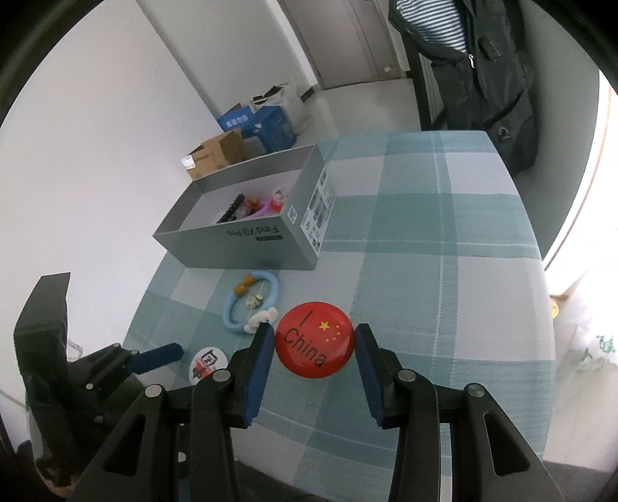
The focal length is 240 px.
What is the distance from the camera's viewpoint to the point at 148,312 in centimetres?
25.1

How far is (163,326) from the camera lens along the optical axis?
226mm

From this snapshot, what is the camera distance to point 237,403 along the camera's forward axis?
67 mm

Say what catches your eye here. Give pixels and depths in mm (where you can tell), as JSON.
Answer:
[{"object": "dark jacket", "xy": [483, 77]}, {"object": "box", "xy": [240, 247], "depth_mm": 193}]

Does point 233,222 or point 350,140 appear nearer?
point 233,222

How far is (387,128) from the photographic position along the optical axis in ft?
3.59

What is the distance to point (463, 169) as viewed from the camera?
0.642 feet

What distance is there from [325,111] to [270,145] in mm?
717

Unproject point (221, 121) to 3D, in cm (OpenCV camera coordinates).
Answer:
(-53.1, -83.0, 108.8)

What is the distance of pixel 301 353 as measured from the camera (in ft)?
0.38

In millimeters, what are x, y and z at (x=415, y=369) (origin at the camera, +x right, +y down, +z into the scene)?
(60, 60, 123)

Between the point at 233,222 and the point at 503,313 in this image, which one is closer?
the point at 503,313

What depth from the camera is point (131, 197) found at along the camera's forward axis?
76.7 cm

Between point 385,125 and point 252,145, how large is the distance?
0.76 metres

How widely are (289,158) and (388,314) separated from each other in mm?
168

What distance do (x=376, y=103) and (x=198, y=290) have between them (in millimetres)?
1721

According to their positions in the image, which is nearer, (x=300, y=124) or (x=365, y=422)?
(x=365, y=422)

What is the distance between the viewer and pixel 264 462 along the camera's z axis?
0.12m
